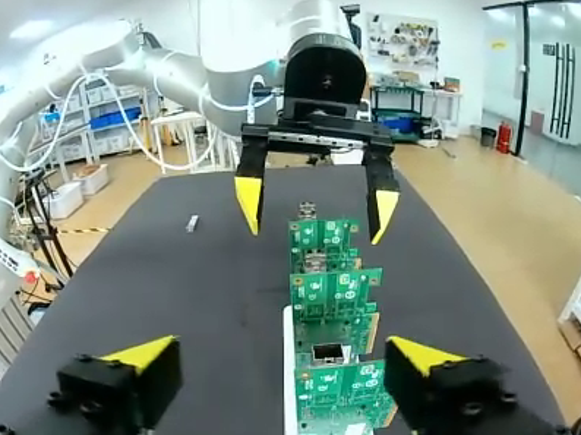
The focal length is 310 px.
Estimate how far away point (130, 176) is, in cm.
323.6
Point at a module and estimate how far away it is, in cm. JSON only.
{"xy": [344, 403], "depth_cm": 16.4}
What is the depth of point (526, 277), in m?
1.429
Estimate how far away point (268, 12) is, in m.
3.495
